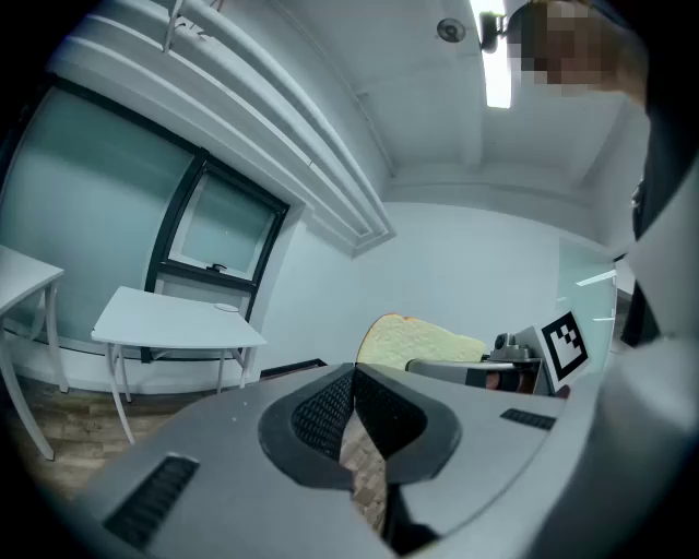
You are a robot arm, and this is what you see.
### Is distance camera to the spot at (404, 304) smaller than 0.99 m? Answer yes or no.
No

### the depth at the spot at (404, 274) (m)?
1.77 m

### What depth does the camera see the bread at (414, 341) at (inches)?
6 in

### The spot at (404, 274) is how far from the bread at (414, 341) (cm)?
170 cm

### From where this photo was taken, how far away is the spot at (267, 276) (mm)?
1418 mm

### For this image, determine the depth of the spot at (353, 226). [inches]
80 in

